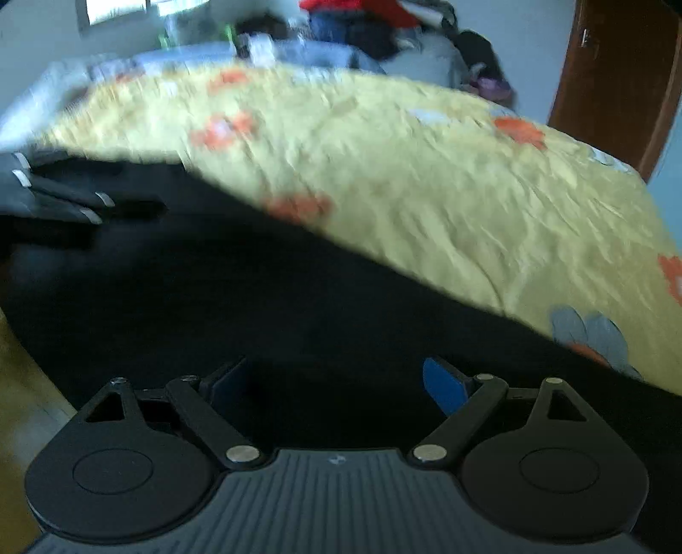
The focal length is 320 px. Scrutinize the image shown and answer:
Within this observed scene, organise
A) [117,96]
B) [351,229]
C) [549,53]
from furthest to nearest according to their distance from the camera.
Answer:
[549,53]
[117,96]
[351,229]

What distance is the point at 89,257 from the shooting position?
18.5cm

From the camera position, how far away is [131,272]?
0.18m

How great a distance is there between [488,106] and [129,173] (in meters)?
0.54

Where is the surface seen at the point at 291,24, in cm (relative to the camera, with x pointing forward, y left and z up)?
(142.9, 28.5, 158.7)

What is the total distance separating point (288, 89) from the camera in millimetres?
461

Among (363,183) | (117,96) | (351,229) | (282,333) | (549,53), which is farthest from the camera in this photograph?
(549,53)

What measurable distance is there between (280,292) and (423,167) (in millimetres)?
192

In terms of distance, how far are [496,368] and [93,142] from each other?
0.60 metres

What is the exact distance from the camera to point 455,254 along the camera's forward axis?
200 millimetres

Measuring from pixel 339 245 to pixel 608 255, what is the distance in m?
0.24

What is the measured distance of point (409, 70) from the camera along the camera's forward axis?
1.45 meters

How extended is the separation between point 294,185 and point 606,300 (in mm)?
270

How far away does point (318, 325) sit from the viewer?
0.17m

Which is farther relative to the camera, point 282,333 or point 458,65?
point 458,65

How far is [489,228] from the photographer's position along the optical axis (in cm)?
22.5

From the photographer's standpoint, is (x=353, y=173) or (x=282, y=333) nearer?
(x=282, y=333)

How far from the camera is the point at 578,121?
1.45 metres

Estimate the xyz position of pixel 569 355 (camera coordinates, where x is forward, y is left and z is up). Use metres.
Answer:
(0.149, -0.136, -0.041)

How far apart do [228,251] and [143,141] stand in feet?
1.00

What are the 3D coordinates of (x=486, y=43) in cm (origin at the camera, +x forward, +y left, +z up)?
(147.0, -96.8, 159.5)

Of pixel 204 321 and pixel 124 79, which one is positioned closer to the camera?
pixel 204 321

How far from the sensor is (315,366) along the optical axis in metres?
0.15
